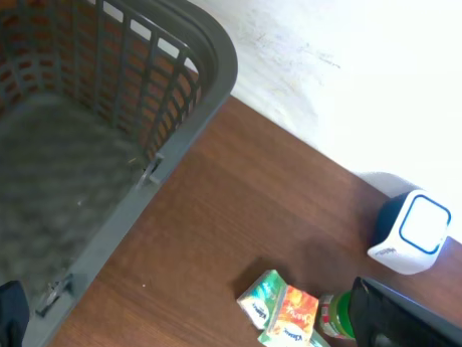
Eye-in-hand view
1. if the hand moves 5 in straight ahead, does it still fall short of the basket seen at (169, 60)
A) Yes
B) No
A)
2. Operator check: the basket seen at (169, 60) left or right of TCP?
A) left
B) right
A)
3. From what the wrist cam shows, up or down to be dead-on the basket seen at (169, 60)?
A) up
B) down
A)
